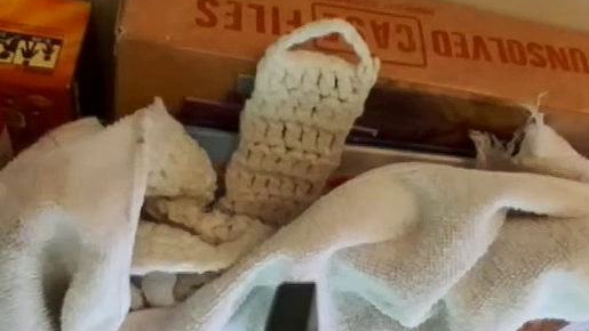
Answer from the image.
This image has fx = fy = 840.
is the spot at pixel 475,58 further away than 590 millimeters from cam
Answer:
no
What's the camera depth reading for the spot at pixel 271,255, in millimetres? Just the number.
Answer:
326
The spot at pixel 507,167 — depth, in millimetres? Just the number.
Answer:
342
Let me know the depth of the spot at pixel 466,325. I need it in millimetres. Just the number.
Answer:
352
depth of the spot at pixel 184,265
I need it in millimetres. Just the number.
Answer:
332
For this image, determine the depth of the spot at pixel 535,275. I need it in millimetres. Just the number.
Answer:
334
